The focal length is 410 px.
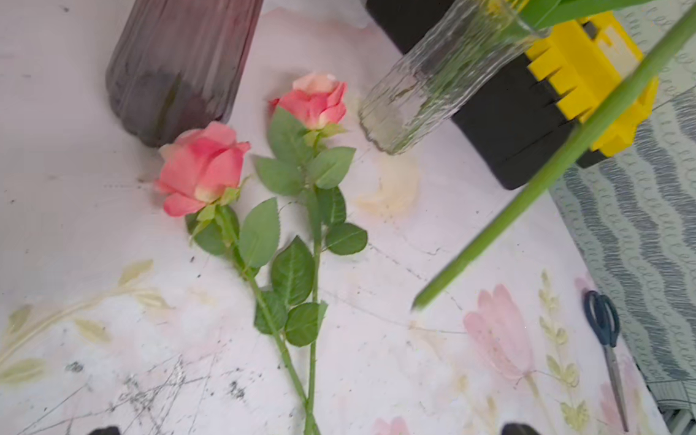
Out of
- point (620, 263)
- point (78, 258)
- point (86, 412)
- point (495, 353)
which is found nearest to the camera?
point (86, 412)

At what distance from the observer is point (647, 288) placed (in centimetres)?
68.2

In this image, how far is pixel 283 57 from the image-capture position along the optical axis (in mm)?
469

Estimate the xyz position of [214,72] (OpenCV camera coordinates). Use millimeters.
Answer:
(-96, -97, 288)

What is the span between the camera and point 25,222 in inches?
10.44

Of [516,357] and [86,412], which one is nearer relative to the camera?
[86,412]

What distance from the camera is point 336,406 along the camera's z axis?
0.35 m

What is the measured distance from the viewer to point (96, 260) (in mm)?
283

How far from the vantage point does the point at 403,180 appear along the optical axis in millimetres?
504

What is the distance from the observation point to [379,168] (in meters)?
0.49

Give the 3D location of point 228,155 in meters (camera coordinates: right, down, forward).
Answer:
(-0.094, -0.046, 0.314)

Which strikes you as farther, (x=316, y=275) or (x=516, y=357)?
(x=516, y=357)

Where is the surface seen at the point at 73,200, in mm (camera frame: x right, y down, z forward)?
(-204, -12, 288)

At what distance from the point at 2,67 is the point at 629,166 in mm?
789

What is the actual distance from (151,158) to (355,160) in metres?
0.22

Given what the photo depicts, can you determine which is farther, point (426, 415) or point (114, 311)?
point (426, 415)

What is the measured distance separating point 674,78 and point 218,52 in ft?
2.11

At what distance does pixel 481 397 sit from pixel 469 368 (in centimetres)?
2.8

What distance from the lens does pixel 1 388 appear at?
22.9cm

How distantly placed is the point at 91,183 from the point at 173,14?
0.14 metres

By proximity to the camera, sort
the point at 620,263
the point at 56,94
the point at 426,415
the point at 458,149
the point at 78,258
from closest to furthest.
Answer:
the point at 78,258
the point at 56,94
the point at 426,415
the point at 458,149
the point at 620,263

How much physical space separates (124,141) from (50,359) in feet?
0.54

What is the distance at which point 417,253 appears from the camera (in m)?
0.47
